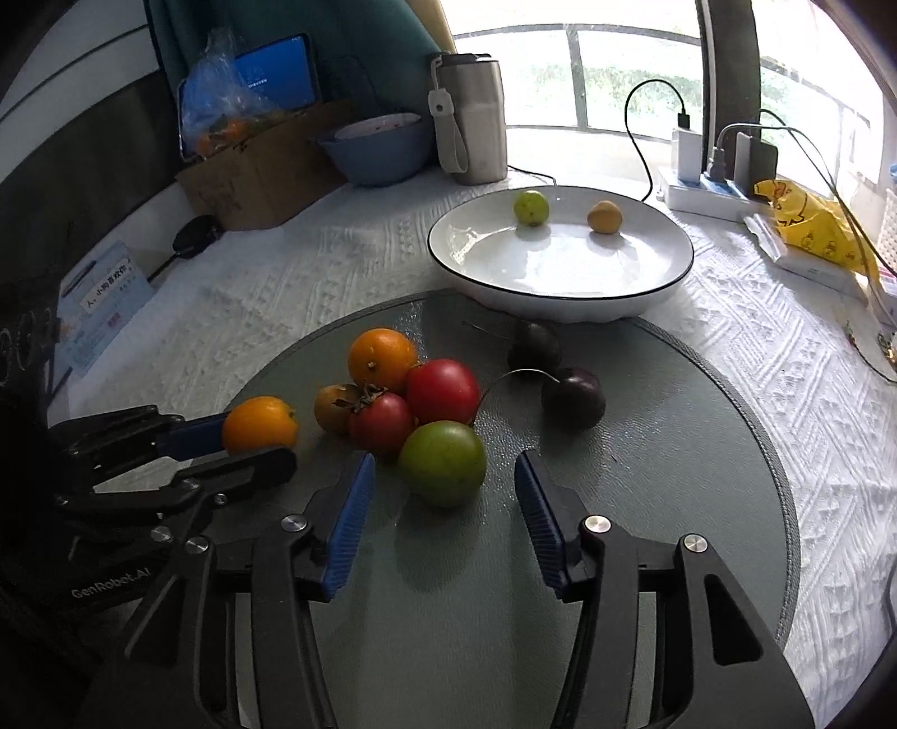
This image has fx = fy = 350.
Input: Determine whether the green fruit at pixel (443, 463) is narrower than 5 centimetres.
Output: Yes
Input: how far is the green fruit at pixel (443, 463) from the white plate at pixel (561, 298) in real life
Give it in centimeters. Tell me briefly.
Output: ~8.8 centimetres
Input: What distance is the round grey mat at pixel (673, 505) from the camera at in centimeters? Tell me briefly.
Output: Around 10.5 centimetres.
